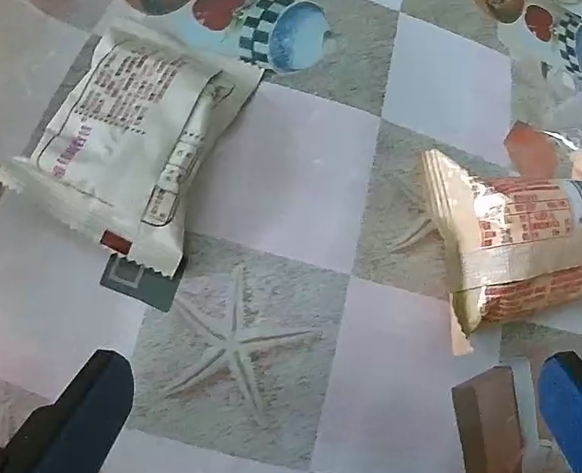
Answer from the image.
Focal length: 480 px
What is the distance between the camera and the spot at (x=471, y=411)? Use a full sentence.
The depth of the spot at (x=471, y=411) is 6.0 inches.
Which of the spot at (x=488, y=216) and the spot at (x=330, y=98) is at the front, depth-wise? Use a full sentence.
Of the spot at (x=488, y=216) and the spot at (x=330, y=98), the lower depth value goes to the spot at (x=488, y=216).
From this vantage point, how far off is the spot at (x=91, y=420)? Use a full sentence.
The picture puts the spot at (x=91, y=420) at a depth of 3.4 inches.
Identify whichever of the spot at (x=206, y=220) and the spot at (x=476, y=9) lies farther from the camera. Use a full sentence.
Checking the spot at (x=206, y=220) against the spot at (x=476, y=9), the farther from the camera turns out to be the spot at (x=476, y=9).
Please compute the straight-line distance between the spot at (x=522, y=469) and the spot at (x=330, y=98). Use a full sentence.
The spot at (x=522, y=469) and the spot at (x=330, y=98) are 6.3 inches apart.
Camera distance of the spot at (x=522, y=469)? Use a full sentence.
The picture puts the spot at (x=522, y=469) at a depth of 5.8 inches.
